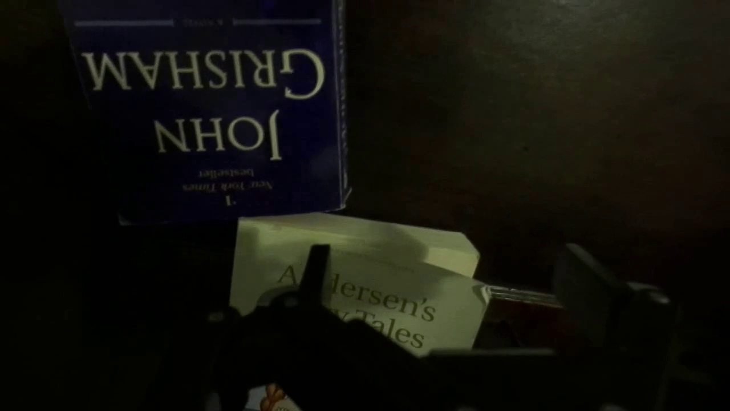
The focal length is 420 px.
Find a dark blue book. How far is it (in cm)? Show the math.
Position in the image: (228, 115)
Endpoints: (92, 112), (345, 107)
Span in the image = sqrt((345 - 92)**2 + (112 - 107)**2) = 253 px
Real span ~ 10.7 cm
Distance = focal length * real span / span in the image = 420 * 10.7 / 253 = 17.8 cm
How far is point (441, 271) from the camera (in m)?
0.21
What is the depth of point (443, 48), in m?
0.20
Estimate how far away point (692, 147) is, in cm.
23.9
